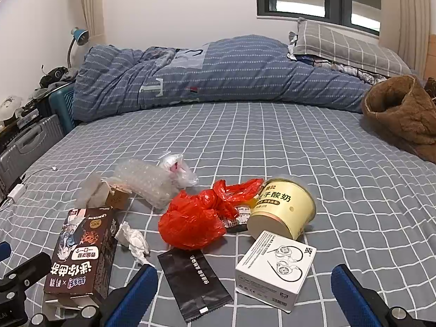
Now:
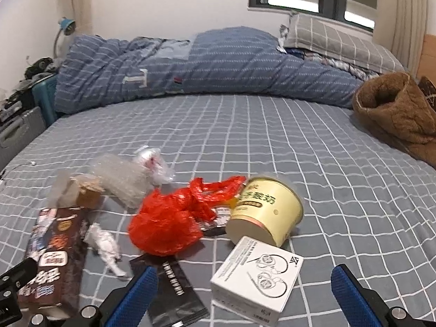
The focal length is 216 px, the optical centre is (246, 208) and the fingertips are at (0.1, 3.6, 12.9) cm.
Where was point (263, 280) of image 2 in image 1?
[281, 267]
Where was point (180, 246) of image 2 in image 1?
[206, 241]
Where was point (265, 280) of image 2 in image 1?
[283, 267]
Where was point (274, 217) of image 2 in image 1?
[290, 213]
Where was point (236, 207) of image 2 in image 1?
[256, 205]
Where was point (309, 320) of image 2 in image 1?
[322, 305]
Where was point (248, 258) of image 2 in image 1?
[267, 249]
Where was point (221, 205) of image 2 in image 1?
[242, 204]
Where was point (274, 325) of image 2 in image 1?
[291, 309]
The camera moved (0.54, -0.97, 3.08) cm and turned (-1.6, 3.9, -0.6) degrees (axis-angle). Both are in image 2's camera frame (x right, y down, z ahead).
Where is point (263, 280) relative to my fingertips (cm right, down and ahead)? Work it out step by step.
In image 1: (281, 267)
Lens distortion: small
With the camera's turn undone = (281, 267) rotated by (1.6, -3.9, 0.6) degrees = (265, 260)
Parallax in y = 260 - 280 = -20 px
Pixels from centre = 260 - 208 = 52 px
Depth = (focal length * move down - pixels from centre * move ahead) / parallax = (216 * (-0.97) - 52 * 3.08) / (-20) = (-209.52 - 160.16) / (-20) = -369.68 / (-20) = 18.5 cm
Right of the camera ≈ 1.5 cm
Down from the camera ≈ 6.5 cm
From the fingertips = (right, down, depth) - fingertips = (1.5, 6.5, 18.5) - (0.1, 3.6, 12.9) = (1.4, 2.9, 5.6) cm
Would closing now pinch that exact spot? no
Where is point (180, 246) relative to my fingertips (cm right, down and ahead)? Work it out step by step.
In image 1: (206, 241)
Lens distortion: too large to triangulate
Depth by eye ≈ 23.4 cm
Right of the camera ≈ -7.5 cm
Down from the camera ≈ 4.4 cm
From the fingertips = (right, down, depth) - fingertips = (-7.5, 4.4, 23.4) - (0.1, 3.6, 12.9) = (-7.6, 0.8, 10.5) cm
Would closing now pinch that exact spot? no
